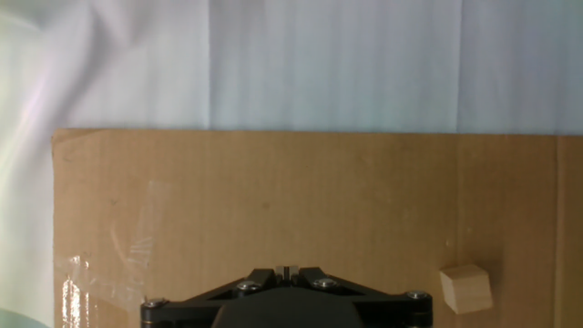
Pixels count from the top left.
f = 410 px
- How far away from the viewer does the block at pixel (465, 288) sit? Use a full sentence.
- The range from the camera to the block at pixel (465, 288) is 338 millimeters.
- Depth to the spot at pixel (526, 67), please. Use a full sentence.
- From the lens, the spot at pixel (526, 67) is about 358 millimeters away.
- Can you tell how far the spot at pixel (335, 226) is from the camera? Use a full sentence.
- The spot at pixel (335, 226) is at a depth of 355 millimeters.
